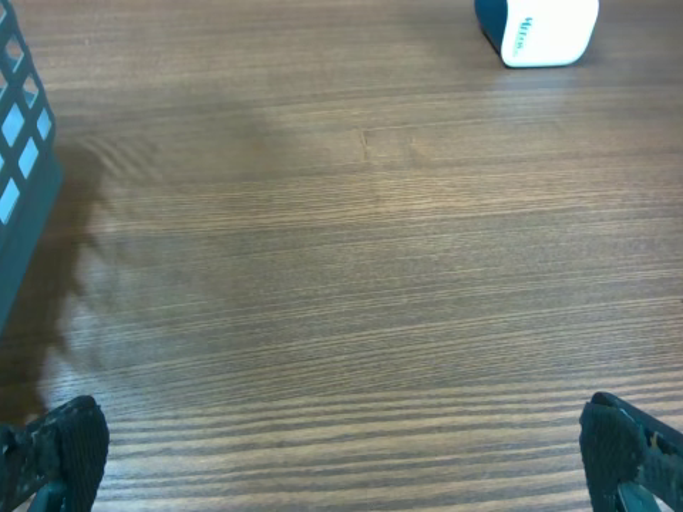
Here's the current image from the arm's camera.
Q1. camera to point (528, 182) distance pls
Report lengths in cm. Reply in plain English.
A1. The camera sees point (528, 182) at a depth of 34.4 centimeters.

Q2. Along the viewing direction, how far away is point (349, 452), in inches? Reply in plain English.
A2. In camera coordinates, point (349, 452) has a depth of 8.7 inches.

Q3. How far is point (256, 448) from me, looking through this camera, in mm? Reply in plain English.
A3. Looking through the camera, point (256, 448) is about 220 millimeters away.

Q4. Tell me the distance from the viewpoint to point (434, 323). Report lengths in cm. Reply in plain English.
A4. The camera sees point (434, 323) at a depth of 26.6 centimeters.

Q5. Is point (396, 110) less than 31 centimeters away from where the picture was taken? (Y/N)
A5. N

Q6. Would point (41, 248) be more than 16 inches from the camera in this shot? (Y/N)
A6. N

